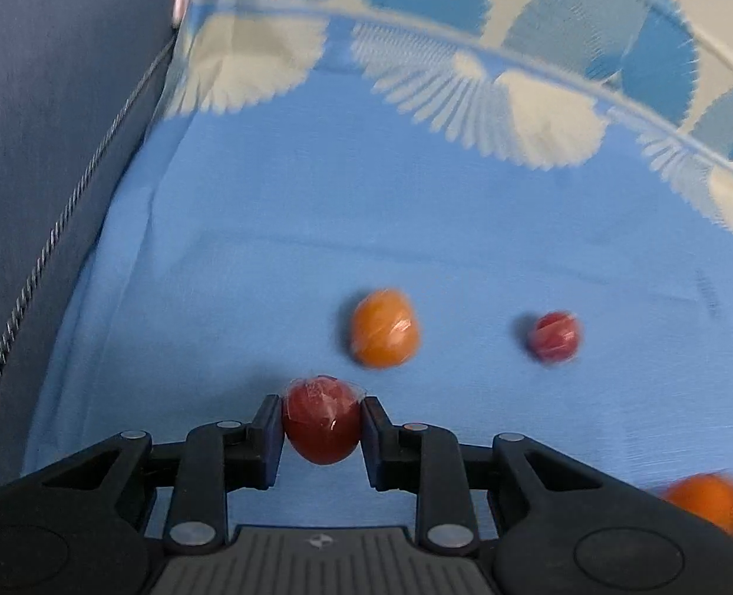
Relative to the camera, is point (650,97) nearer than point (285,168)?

no

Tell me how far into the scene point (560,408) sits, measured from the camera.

0.246 m

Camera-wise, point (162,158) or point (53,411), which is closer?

point (53,411)

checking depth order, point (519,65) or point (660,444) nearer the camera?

point (660,444)

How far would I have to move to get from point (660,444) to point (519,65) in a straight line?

0.382 m

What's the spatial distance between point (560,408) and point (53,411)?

0.291 m

